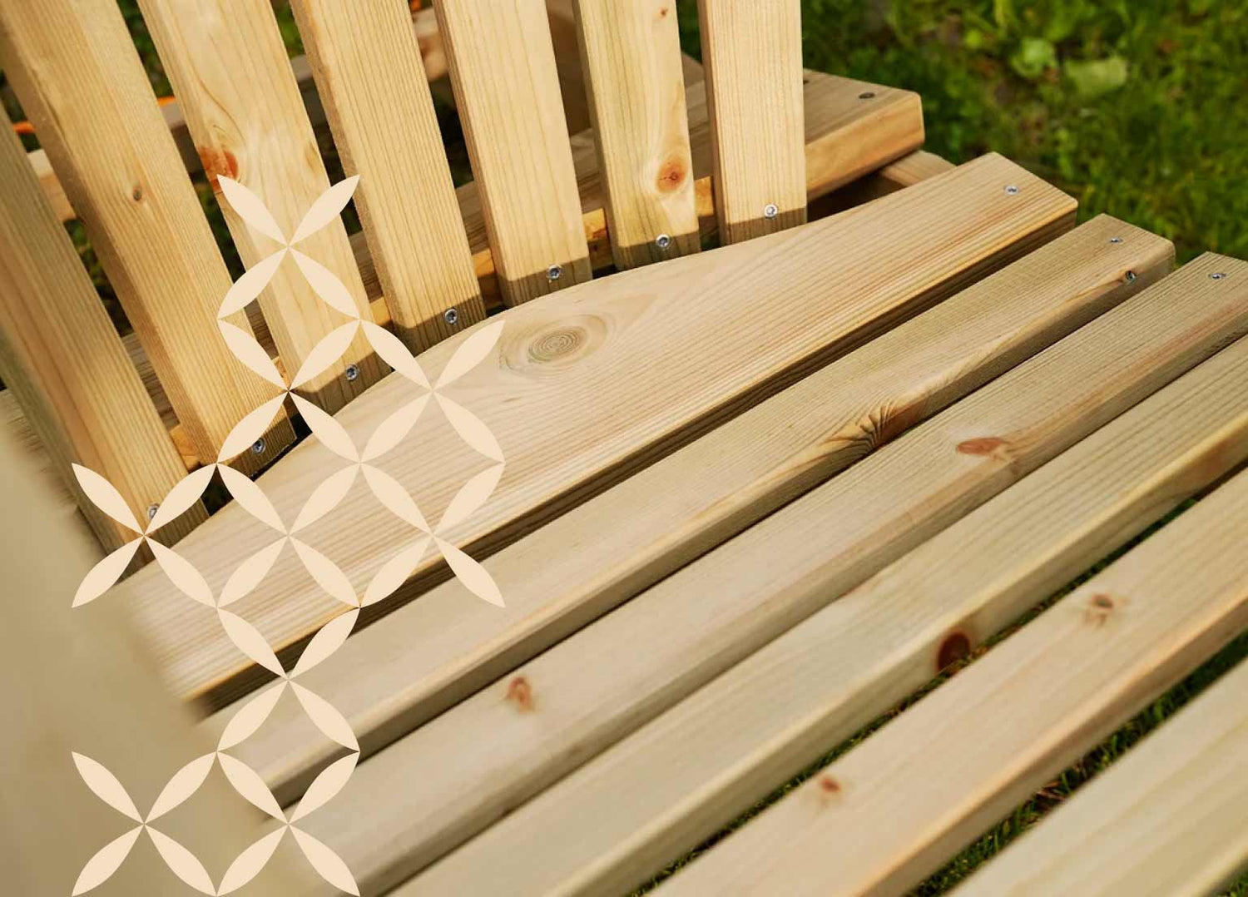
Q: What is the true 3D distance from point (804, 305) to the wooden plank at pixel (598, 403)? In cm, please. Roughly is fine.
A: My estimate is 12 cm.
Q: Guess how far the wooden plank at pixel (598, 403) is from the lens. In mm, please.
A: It's about 936 mm away.
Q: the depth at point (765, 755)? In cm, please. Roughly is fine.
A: Looks like 80 cm.
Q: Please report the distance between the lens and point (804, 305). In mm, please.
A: Roughly 976 mm.
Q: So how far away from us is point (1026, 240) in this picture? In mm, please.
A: Roughly 1011 mm.
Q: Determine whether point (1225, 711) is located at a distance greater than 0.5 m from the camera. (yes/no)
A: yes
